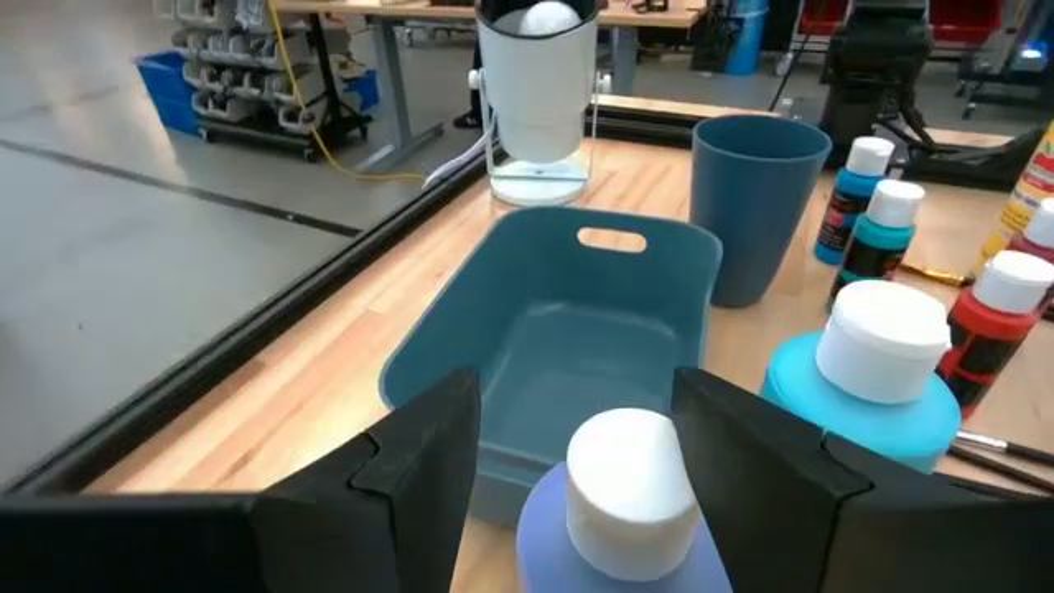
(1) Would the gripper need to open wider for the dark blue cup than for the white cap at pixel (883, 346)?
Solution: Yes.
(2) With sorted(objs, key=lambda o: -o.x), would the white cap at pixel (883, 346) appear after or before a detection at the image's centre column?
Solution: Before.
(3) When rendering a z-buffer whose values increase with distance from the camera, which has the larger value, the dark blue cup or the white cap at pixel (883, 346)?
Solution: The dark blue cup.
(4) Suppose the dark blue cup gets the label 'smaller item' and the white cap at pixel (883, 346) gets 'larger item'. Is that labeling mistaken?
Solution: Yes.
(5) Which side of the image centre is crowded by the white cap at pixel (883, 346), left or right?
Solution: Right.
